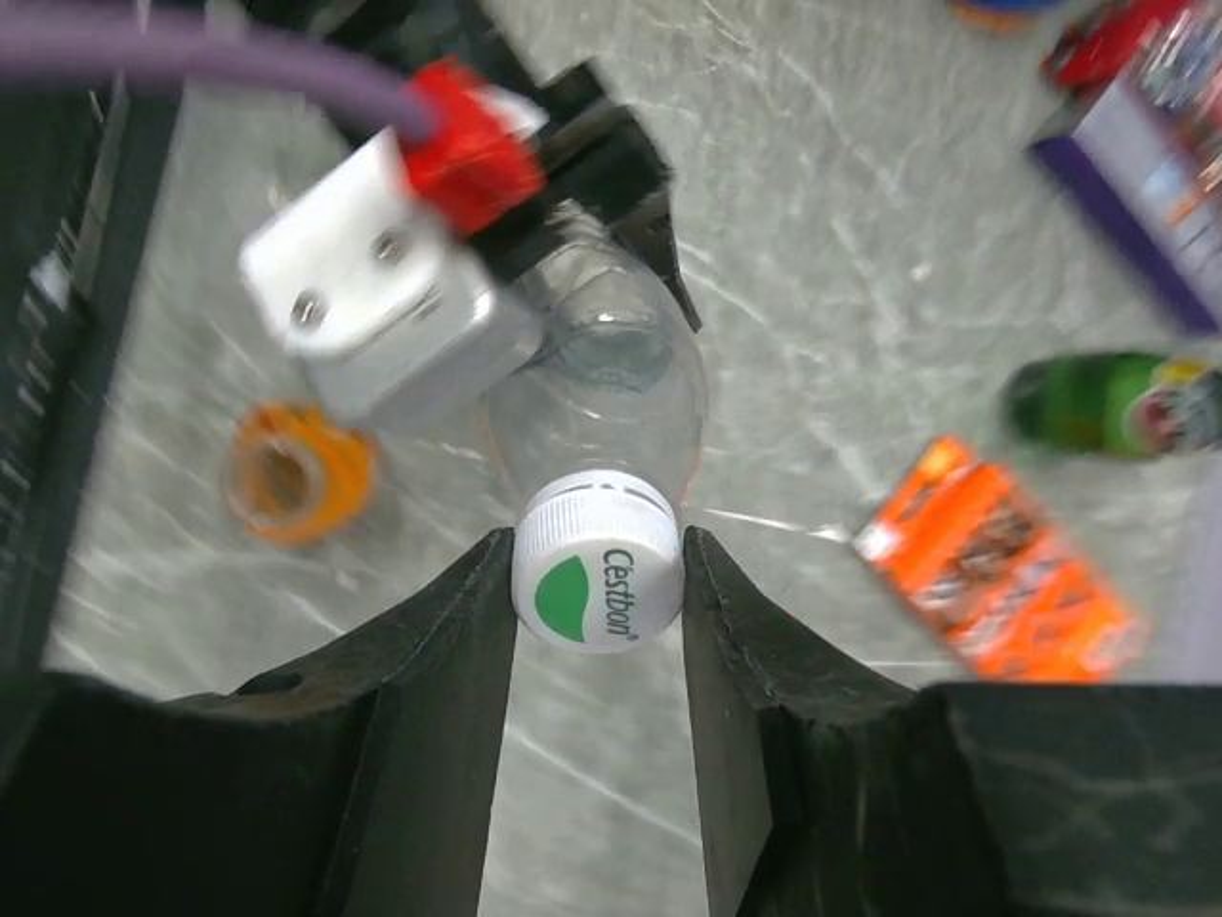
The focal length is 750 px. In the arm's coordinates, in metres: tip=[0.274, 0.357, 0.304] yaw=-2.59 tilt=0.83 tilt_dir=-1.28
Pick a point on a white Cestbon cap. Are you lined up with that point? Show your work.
White Cestbon cap: pixel (596, 591)
Going straight down, the gripper lands at: (598, 547)
Gap right in the picture ≈ -0.003 m
Gap up in the picture ≈ -0.005 m
Picture right, in the arm's axes = (cos(yaw), sin(yaw)) = (cos(-2.59), sin(-2.59)) = (-0.852, -0.524)
Picture up, in the arm's axes = (-sin(yaw), cos(yaw)) = (0.524, -0.852)
Move = gap right × picture right + gap up × picture up = -0.003 × (-0.852, -0.524) + (-0.005) × (0.524, -0.852) = (0.000, 0.006) m
New position = tip + move = (0.274, 0.357) + (0.000, 0.006) = (0.274, 0.363) m
Distance to move = √(0.000² + 0.006²) = 0.006 m
Lined up (within 0.02 m)? 0.006 < 0.02, so yes
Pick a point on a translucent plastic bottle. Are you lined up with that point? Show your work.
Translucent plastic bottle: pixel (596, 373)
Going straight down, the gripper lands at: (598, 547)
Gap right in the picture ≈ 0.005 m
Gap up in the picture ≈ 0.035 m
Picture right, in the arm's axes = (cos(yaw), sin(yaw)) = (cos(-2.59), sin(-2.59)) = (-0.852, -0.524)
Picture up, in the arm's axes = (-sin(yaw), cos(yaw)) = (0.524, -0.852)
Move = gap right × picture right + gap up × picture up = 0.005 × (-0.852, -0.524) + 0.035 × (0.524, -0.852) = (0.014, -0.032) m
New position = tip + move = (0.274, 0.357) + (0.014, -0.032) = (0.288, 0.325) m
Distance to move = √(0.014² + (-0.032)²) = 0.035 m
Lined up (within 0.02 m)? 0.035 ≥ 0.02, so no
